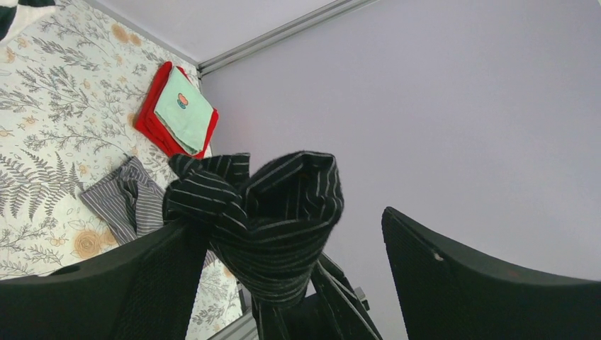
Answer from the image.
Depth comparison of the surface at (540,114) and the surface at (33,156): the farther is the surface at (540,114).
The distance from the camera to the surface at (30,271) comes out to 39.2 centimetres.
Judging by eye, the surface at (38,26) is 48.9 centimetres from the camera.
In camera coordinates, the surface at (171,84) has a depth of 71.2 centimetres.
